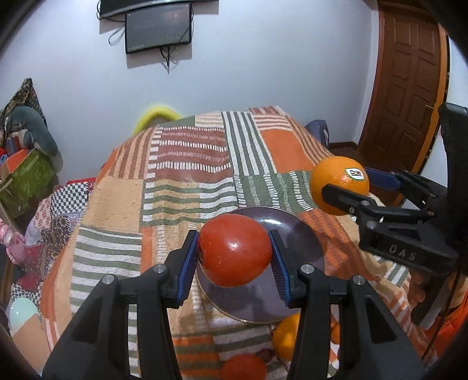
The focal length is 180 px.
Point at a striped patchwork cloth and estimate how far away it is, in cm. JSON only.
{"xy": [177, 174], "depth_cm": 36.4}
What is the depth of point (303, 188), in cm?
39.2
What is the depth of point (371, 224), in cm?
8.5
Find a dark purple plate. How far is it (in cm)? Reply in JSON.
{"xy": [254, 302], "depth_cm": 19.8}
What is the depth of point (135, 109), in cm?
95.4
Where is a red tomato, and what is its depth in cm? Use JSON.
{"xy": [234, 243], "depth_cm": 9.1}
